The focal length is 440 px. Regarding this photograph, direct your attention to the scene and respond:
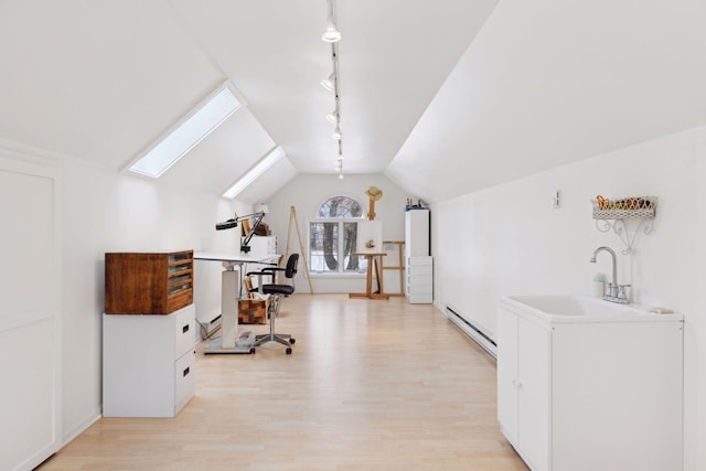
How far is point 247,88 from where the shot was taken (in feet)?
12.4

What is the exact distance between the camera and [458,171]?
17.9ft

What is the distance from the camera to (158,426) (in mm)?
3150

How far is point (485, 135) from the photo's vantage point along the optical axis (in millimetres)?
3912

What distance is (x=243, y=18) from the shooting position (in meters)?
2.48

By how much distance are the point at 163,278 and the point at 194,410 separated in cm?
108

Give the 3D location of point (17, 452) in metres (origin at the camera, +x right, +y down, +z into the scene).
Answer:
(-1.86, 1.20, 2.40)

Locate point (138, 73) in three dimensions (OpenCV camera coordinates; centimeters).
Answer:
(-135, -102, 274)

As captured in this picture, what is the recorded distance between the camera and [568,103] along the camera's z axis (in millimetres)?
2627

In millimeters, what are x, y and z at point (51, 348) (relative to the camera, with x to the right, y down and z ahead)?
(-1869, 697, 2697)

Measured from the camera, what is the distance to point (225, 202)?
23.4 feet

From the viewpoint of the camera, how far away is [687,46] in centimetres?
179

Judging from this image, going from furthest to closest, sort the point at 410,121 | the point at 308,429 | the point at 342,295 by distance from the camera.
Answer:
the point at 342,295
the point at 410,121
the point at 308,429

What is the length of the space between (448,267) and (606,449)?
5.10 m

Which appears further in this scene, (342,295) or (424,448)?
(342,295)

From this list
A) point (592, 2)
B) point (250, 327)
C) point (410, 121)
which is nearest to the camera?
point (592, 2)

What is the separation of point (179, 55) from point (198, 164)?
2.21m

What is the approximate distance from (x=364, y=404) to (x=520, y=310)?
159 cm

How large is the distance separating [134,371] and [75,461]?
2.44 ft

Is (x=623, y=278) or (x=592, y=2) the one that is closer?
(x=592, y=2)

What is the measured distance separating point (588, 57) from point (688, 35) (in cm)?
48

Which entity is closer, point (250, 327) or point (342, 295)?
point (250, 327)

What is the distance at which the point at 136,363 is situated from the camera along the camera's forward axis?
332cm
